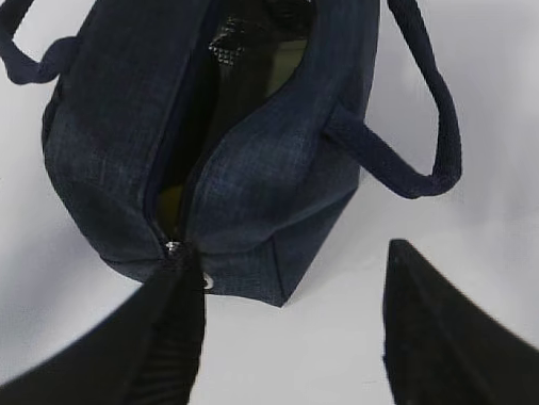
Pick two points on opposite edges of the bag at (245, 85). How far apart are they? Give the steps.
Real span ~ 22.1 cm
Edge pixels: (47, 169), (419, 12)
Span in the image = sqrt((419 - 47)**2 + (169 - 12)**2) = 404 px
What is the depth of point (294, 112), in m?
0.241
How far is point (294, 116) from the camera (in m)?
0.239
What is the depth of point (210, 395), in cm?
34.3
